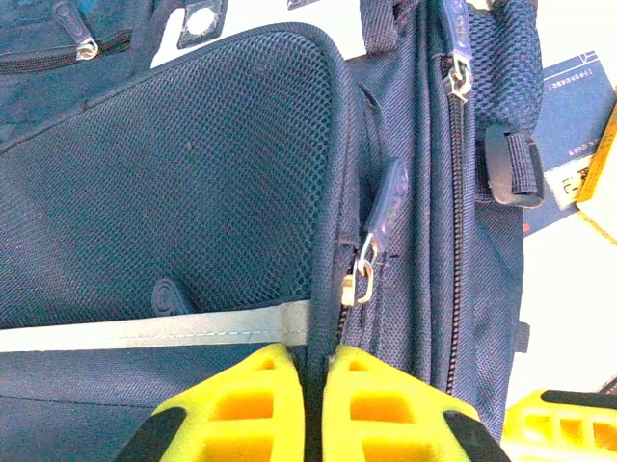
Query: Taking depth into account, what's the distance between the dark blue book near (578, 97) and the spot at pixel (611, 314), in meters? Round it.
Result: 0.20
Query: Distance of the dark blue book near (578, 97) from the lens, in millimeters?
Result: 342
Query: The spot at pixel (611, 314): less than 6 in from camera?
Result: no
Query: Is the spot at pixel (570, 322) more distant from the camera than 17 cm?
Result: yes
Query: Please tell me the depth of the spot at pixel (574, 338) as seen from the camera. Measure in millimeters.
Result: 315
